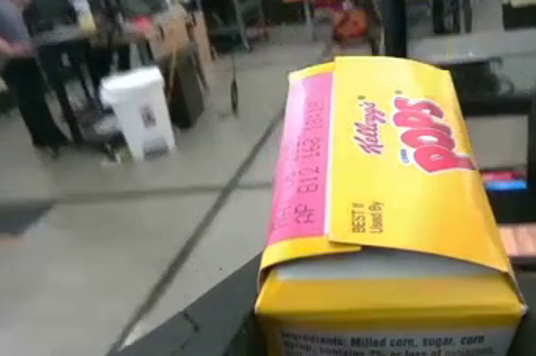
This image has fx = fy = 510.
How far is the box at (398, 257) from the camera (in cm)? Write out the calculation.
Physical span ≈ 3.8 cm
Opposite edges: (263, 257), (507, 257)
Span in pixels = 507 − 263 = 244 px
Distance = focal length × physical span ÷ span in pixels = 510 × 3.8 ÷ 244 = 7.9 cm
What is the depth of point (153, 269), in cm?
250.3
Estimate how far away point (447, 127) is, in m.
0.099
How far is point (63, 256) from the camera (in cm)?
275.4
